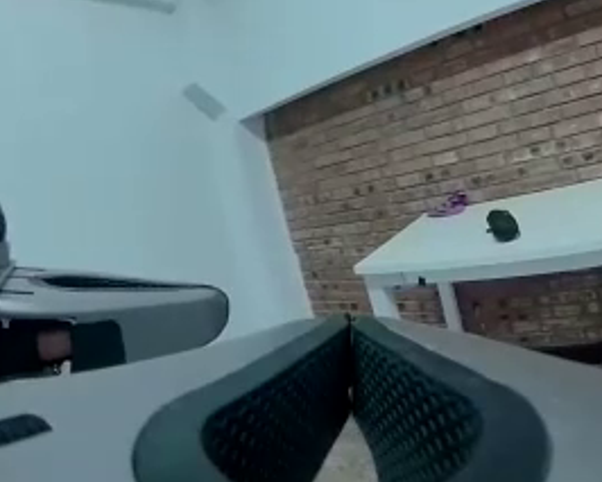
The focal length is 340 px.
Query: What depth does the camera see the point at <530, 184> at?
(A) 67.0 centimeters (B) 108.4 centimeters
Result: B
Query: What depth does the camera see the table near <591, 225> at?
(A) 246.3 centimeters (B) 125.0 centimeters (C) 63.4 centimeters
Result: C
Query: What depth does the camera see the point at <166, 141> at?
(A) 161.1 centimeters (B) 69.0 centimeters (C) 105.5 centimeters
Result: A
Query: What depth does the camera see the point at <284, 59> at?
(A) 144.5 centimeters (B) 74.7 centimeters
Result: A
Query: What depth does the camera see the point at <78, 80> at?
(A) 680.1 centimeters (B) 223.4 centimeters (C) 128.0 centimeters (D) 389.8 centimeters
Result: C
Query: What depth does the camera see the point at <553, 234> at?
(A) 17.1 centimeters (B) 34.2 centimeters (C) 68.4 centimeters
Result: C
